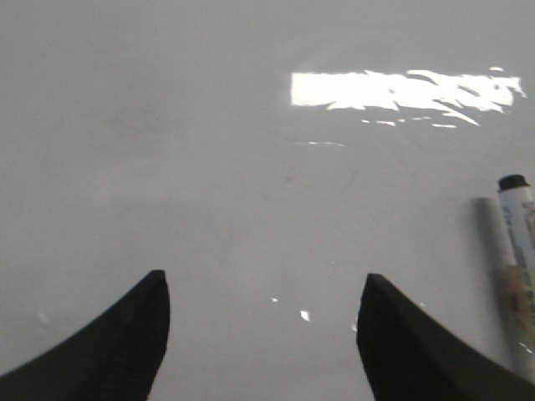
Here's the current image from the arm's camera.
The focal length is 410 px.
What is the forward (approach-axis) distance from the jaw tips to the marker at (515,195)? Estimated 4.6 inches.
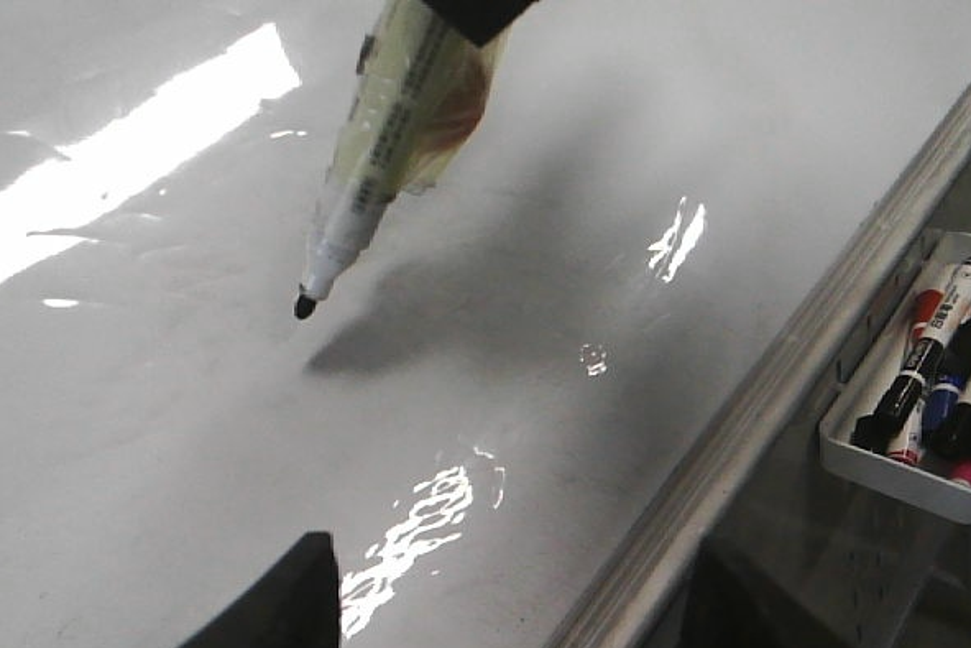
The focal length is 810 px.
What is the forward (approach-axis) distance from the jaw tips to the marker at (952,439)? Estimated 10.7 inches.
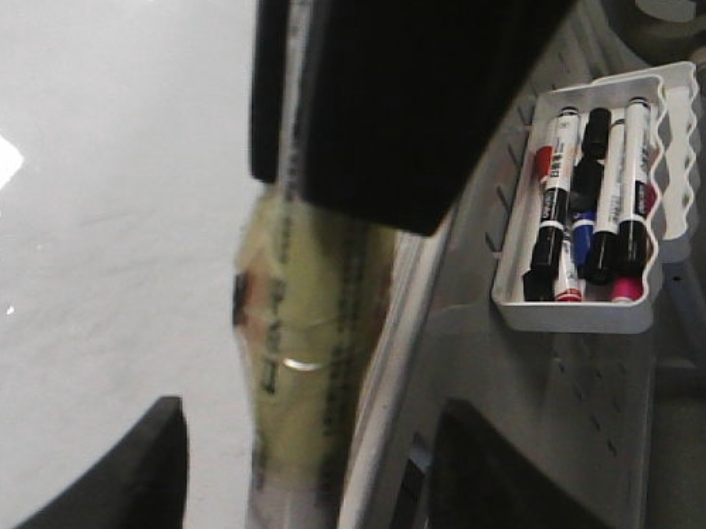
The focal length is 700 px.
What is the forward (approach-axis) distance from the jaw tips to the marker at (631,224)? Estimated 11.2 inches.
